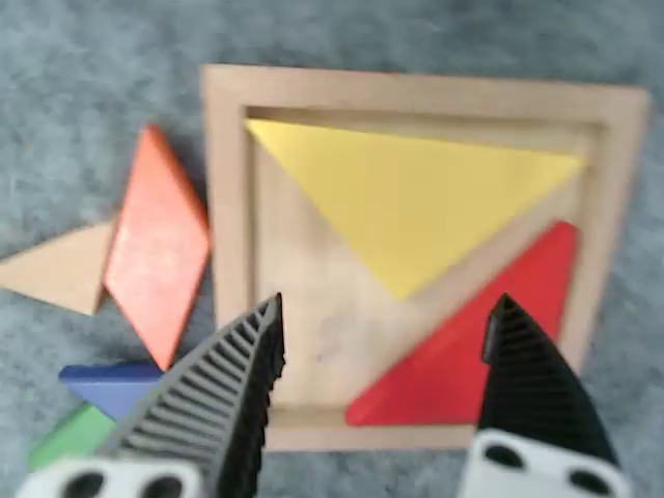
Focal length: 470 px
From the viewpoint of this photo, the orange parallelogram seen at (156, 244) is 5.3 inches away.
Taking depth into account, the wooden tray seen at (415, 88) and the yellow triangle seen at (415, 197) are 1.2 inches apart.
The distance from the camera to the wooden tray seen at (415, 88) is 5.0 inches.
